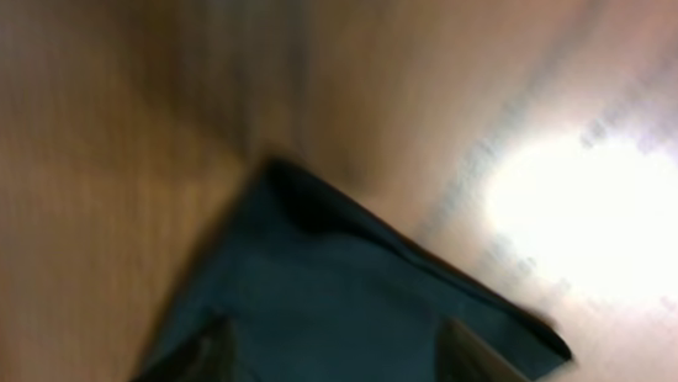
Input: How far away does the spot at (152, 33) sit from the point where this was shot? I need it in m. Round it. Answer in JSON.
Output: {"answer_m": 0.12}
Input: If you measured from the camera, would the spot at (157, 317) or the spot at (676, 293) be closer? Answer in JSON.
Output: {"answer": "spot at (676, 293)"}
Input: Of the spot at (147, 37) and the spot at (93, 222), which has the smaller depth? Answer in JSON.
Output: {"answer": "spot at (147, 37)"}
